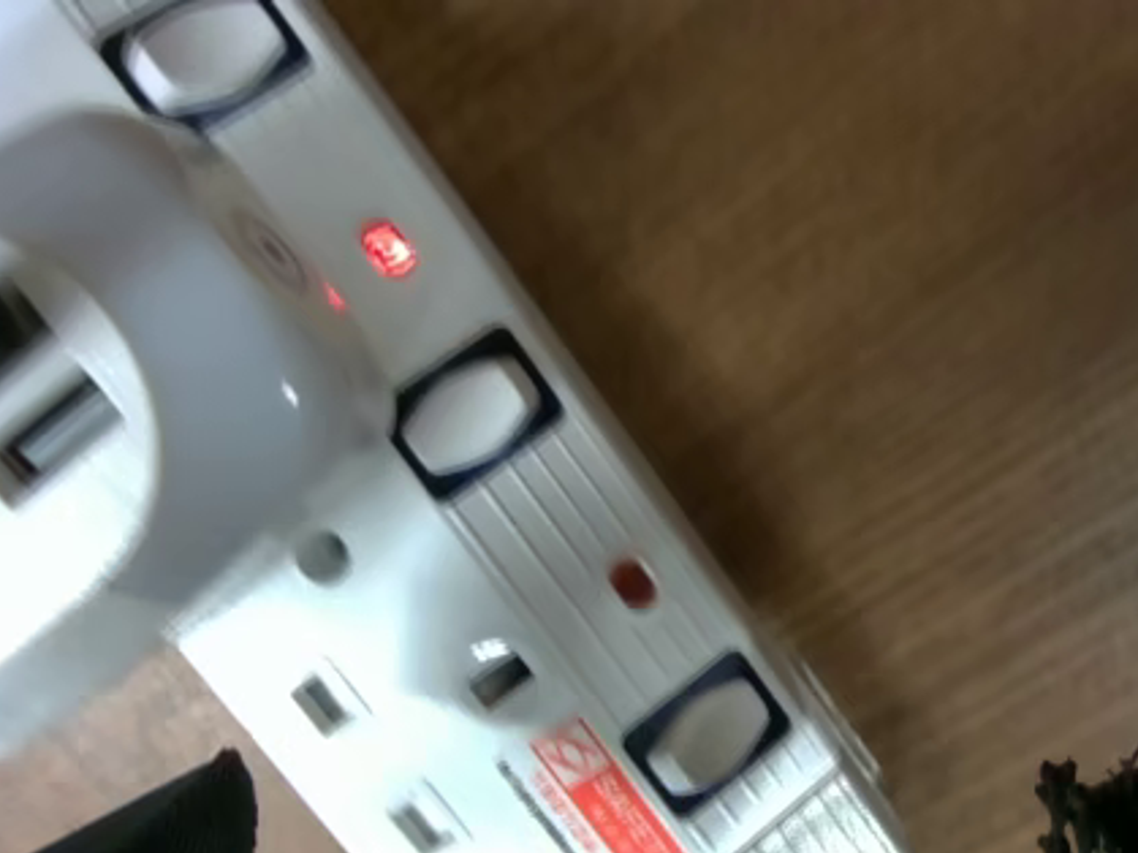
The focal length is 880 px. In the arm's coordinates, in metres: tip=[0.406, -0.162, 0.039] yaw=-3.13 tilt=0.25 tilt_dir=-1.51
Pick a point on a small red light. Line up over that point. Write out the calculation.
Small red light: at (389, 248)
Spot straight below the gripper: (681, 708)
Error right in the image ~ -0.038 m
Error up in the image ~ 0.061 m
Image right, in the arm's axes = (cos(yaw), sin(yaw)) = (cos(-3.13), sin(-3.13)) = (-1.000, -0.012)
Image up, in the arm's axes = (-sin(yaw), cos(yaw)) = (0.012, -1.000)
Move = error right * image right + error up * image up = -0.038 * (-1.000, -0.012) + 0.061 * (0.012, -1.000) = (0.039, -0.061) m
Goal = tip + move = (0.406, -0.162) + (0.039, -0.061) = (0.445, -0.223) m
Length of the move = sqrt(0.039**2 + (-0.061)**2) = 0.072 m
Lined up before the move (within 0.02 m)? 0.072 >= 0.02, so no
